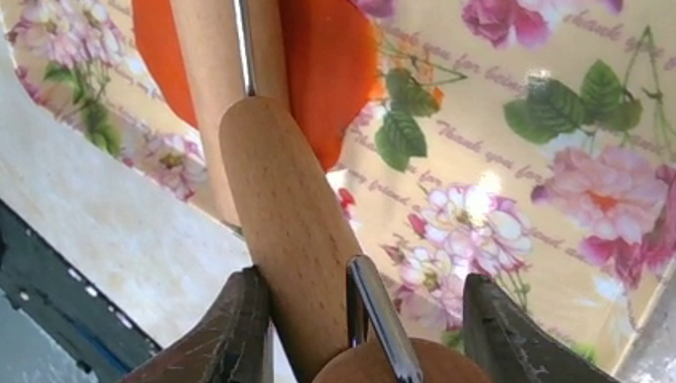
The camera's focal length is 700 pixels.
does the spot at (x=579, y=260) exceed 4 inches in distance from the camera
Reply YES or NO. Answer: YES
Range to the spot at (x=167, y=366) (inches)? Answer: I'd say 3.8 inches.
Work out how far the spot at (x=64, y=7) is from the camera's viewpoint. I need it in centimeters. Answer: 31.0 centimeters or so.
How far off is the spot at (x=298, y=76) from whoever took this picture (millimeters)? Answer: 232 millimeters.
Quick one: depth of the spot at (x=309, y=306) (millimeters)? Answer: 129 millimeters from the camera.
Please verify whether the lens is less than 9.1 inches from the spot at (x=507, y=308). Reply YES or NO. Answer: YES
